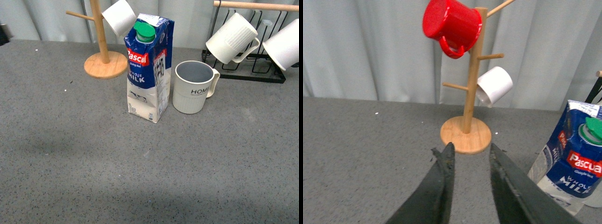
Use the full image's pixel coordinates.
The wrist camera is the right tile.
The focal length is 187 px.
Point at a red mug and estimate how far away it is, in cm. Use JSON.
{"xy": [451, 24], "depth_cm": 26.7}
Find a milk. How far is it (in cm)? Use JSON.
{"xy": [574, 163], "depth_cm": 22.1}
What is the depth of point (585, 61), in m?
0.526
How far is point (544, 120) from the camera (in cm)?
55.8
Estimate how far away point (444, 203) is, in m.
0.070
